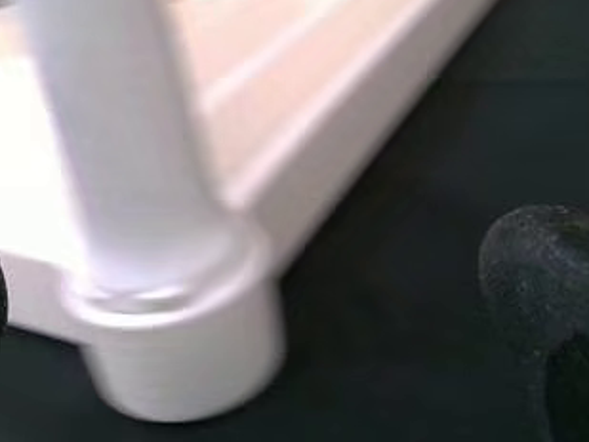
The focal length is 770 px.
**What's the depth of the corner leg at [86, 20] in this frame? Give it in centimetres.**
~16.9 cm

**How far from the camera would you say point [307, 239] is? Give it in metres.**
~0.275 m

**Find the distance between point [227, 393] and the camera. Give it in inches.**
~8.3 in

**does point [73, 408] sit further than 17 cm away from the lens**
yep

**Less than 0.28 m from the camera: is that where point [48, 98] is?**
yep

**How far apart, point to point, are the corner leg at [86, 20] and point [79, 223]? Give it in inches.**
~2.2 in

